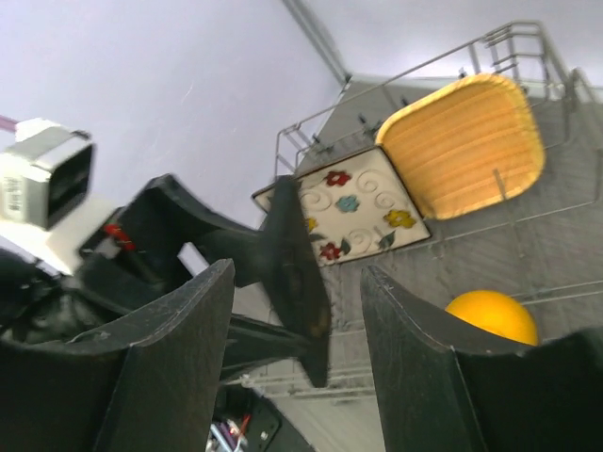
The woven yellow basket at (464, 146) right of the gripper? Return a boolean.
True

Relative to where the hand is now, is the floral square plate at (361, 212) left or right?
Right.

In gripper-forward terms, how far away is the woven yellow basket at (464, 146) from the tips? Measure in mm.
333 mm.

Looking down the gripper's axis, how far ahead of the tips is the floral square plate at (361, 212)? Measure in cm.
29.3 cm.

